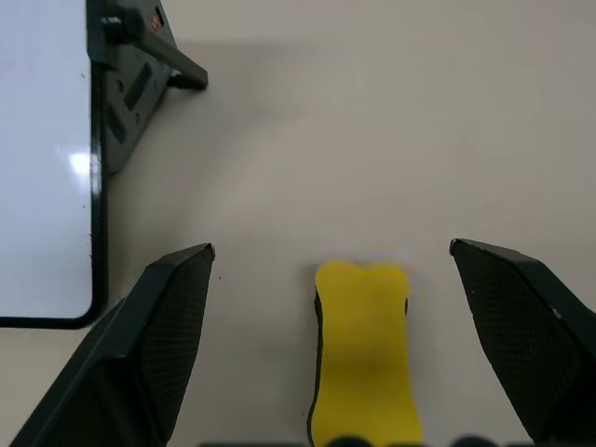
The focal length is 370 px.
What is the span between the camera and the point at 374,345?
5.53 inches

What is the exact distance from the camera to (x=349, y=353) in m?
0.139

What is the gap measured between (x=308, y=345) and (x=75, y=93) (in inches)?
5.39

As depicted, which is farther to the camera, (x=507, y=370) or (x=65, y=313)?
(x=65, y=313)

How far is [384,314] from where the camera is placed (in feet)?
0.478

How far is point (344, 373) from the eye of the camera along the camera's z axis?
0.136 meters

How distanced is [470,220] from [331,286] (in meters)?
0.081

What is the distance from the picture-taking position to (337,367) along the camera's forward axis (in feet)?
0.449

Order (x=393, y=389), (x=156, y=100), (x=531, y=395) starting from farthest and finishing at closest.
(x=156, y=100), (x=393, y=389), (x=531, y=395)

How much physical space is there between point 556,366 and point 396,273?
0.091 m

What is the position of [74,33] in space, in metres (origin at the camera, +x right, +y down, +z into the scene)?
(-0.082, -0.071, 0.136)

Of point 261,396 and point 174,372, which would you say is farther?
point 261,396

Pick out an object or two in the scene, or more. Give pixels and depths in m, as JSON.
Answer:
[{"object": "yellow eraser", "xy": [363, 354], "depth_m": 0.139}]

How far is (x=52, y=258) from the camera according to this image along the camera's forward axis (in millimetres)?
139

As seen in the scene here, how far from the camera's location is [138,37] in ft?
0.453

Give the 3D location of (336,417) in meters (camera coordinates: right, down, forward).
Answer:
(0.015, 0.069, 0.129)

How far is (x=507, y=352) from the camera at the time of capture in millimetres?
77

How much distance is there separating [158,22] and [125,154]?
6.4 centimetres
